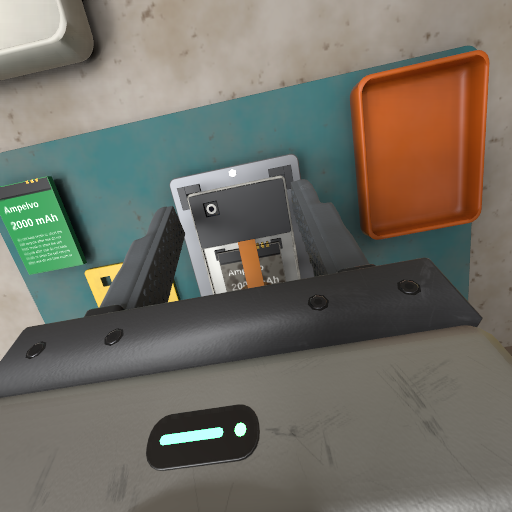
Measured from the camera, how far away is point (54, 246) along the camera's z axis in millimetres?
189

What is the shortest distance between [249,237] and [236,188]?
1.31 inches

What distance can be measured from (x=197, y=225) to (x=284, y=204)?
0.060 meters

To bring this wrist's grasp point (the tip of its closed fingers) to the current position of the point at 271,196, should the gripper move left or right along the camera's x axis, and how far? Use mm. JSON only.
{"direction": "right", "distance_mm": 22}

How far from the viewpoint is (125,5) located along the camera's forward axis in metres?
0.159

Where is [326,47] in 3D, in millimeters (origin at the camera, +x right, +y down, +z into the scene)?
(45, -132, 164)

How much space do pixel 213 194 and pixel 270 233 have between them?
45mm

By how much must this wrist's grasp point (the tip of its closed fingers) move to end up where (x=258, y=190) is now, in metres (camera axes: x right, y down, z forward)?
(0.014, -0.015, 0.017)

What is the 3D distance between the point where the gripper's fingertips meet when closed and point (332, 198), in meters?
0.079

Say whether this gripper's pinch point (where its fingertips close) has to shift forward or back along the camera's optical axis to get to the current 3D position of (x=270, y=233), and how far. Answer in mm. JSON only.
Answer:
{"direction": "forward", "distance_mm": 26}

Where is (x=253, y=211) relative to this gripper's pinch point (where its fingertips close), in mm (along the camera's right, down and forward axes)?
(10, -2, 21)

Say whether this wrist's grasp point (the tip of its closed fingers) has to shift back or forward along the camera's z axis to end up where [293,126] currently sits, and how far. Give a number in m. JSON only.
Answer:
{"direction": "forward", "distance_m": 0.024}

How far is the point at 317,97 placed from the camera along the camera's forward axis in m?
0.169

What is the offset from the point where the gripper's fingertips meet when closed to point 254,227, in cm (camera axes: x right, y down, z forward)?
(1.1, 0.8, 2.5)

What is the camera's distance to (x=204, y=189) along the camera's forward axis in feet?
0.575

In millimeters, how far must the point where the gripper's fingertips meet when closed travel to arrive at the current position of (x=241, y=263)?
47

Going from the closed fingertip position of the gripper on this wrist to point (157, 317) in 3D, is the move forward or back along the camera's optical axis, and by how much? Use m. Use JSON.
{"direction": "back", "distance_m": 0.084}

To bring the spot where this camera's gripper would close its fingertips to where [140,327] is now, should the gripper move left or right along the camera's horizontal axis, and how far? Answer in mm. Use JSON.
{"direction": "left", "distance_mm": 17}

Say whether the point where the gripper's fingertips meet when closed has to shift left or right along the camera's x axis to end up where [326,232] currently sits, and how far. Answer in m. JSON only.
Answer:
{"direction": "right", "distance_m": 0.039}

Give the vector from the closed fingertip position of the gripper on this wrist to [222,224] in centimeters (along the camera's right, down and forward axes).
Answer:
(-1.0, 0.6, 2.4)
